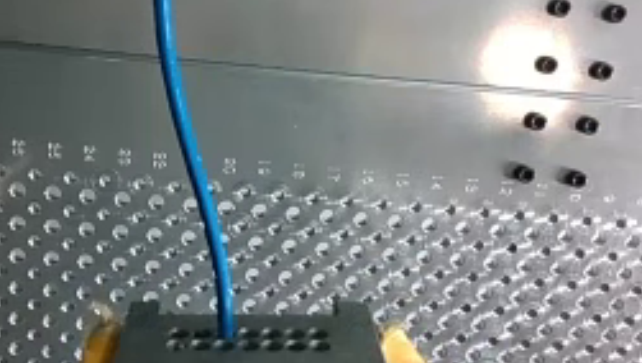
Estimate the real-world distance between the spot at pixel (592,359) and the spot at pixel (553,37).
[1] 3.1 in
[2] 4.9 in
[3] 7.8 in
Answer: 3
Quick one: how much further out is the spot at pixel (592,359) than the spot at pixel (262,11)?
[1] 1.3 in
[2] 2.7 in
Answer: 2
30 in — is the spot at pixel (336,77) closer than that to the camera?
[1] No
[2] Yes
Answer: 2
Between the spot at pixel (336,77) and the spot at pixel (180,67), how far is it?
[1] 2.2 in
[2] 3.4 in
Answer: 2
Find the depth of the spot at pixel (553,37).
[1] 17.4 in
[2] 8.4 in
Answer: 1
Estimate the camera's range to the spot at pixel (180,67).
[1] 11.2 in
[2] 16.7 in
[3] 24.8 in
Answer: 2
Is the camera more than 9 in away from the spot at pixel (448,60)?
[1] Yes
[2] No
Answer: 1
